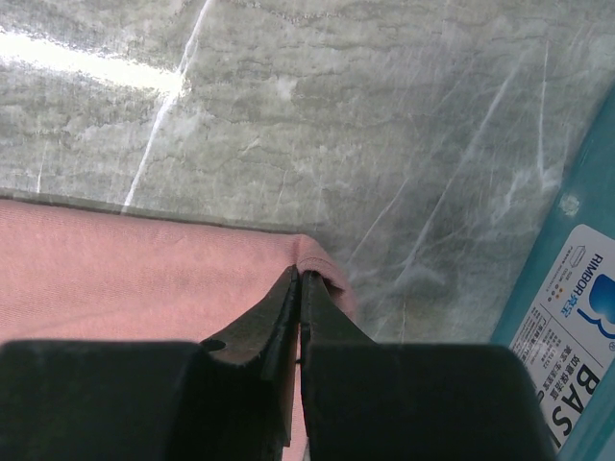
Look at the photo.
How far into the scene is point (544,230), counting from the camera, in cm?
approx. 16.1 cm
Which one is closer to the lens, point (483,277) or point (463,24), in this image?
point (463,24)
Determine whether point (273,77) is located at a distance greater than 30 cm from the camera. Yes or no?
no
Guess how far point (249,159) is from the lens. Answer in cm.
approx. 14.7 cm
how far away is point (247,101) from the camera in this shot
Answer in cm.
approx. 14.0 cm
Give me the direct distance from point (247,101) to point (273,77). Answer in cm.
approx. 1.3 cm
Please report the distance between the lens and point (470,87). Answer in cm.
approx. 14.7 cm
What distance is there between point (483,277) and point (470,87), in cm?
approx. 8.5 cm
